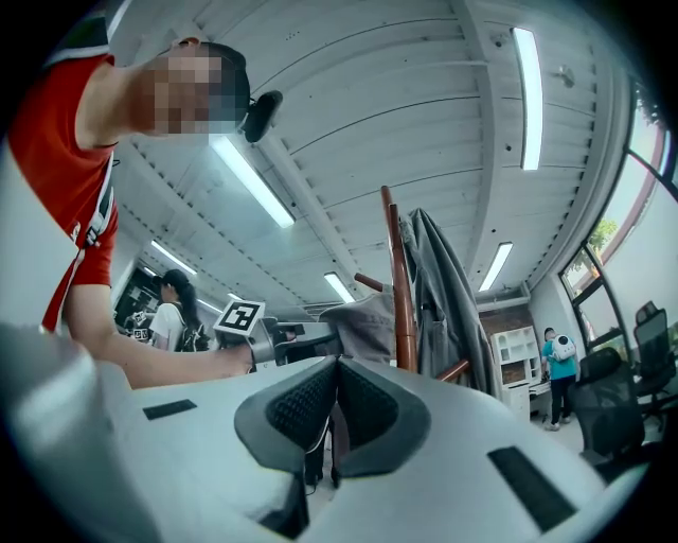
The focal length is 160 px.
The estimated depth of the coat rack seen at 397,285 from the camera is 0.29m.
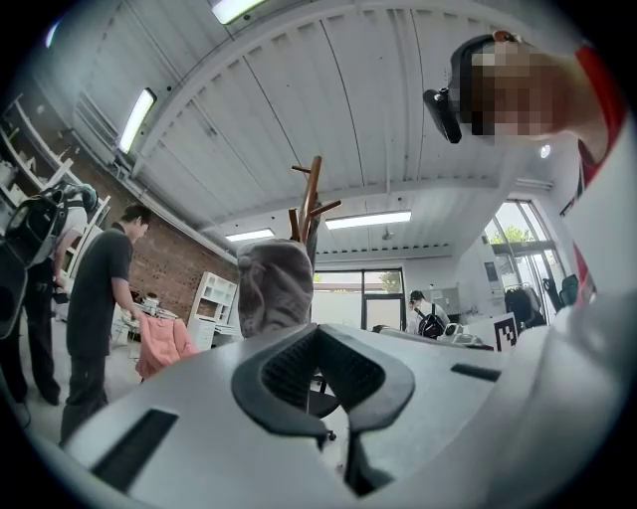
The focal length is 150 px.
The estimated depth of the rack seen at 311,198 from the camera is 0.42m.
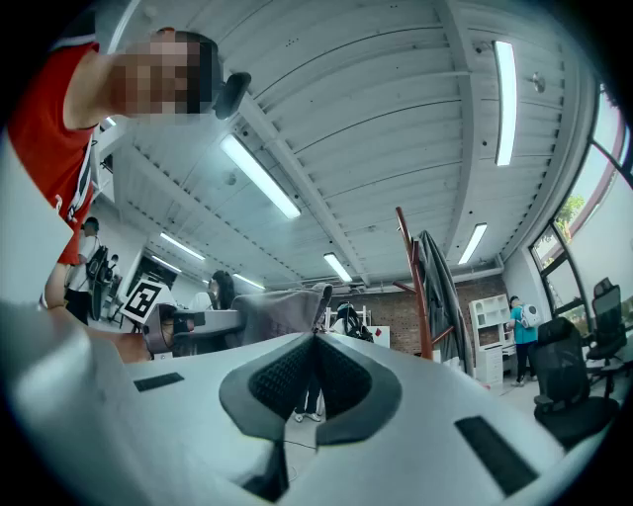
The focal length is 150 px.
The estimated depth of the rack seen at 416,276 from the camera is 0.47m.
